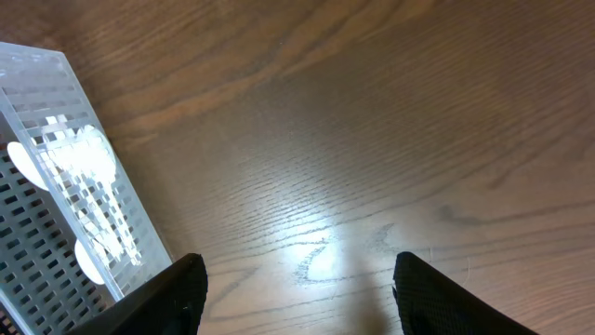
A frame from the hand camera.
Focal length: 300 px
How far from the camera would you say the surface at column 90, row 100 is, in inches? About 12.0 inches from the camera.
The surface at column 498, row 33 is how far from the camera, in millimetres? Maybe 252 millimetres.
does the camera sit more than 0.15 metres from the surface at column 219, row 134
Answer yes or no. Yes.
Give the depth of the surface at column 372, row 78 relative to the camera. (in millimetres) 273 millimetres, roughly.
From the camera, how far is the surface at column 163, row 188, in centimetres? It's 32.7 centimetres away.
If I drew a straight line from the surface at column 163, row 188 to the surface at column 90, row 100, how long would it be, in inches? roughly 4.5 inches
